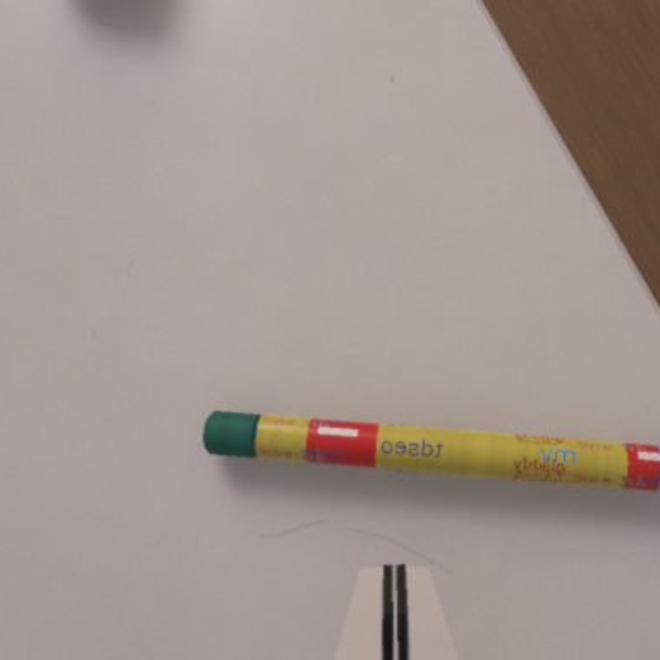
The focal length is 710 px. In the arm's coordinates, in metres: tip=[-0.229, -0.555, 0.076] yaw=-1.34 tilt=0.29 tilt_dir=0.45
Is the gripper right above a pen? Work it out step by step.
Pen: at (461, 452)
Going straight down, the gripper lands at: (400, 565)
Gap right in the image: about 0.013 m
Gap up in the image: about 0.024 m
Image right, in the arm's axes = (cos(yaw), sin(yaw)) = (cos(-1.34), sin(-1.34)) = (0.229, -0.973)
Image up, in the arm's axes = (-sin(yaw), cos(yaw)) = (0.973, 0.229)
Move = gap right * image right + gap up * image up = 0.013 * (0.229, -0.973) + 0.024 * (0.973, 0.229) = (0.026, -0.007) m
Target = tip + move = (-0.229, -0.555) + (0.026, -0.007) = (-0.203, -0.562) m
Distance to move = sqrt(0.026^2 + (-0.007)^2) = 0.027 m
Lined up (within 0.02 m)? 0.027 >= 0.02, so no
